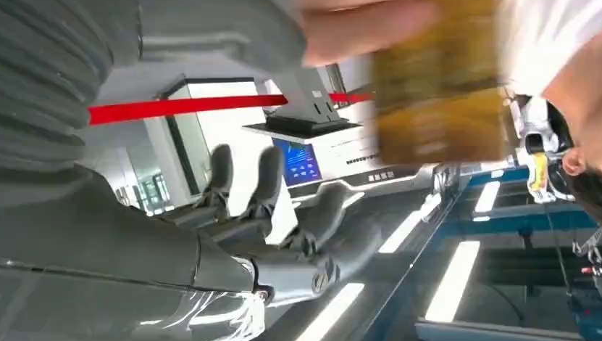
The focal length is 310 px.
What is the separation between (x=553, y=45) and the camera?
0.526 metres

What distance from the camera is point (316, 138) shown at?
111.7 centimetres

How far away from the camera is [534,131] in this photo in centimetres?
140.0

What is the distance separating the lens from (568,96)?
0.580 metres

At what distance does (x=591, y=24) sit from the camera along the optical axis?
0.509 m

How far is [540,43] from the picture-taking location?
52.5cm

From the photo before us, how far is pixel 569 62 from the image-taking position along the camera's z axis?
55.8 centimetres

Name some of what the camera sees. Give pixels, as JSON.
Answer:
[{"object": "card", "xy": [438, 89]}]

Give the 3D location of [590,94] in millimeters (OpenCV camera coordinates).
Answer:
(513, -134, 551)

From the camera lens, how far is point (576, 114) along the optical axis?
0.580 metres

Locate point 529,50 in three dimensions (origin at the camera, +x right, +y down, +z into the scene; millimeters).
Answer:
(391, -206, 533)
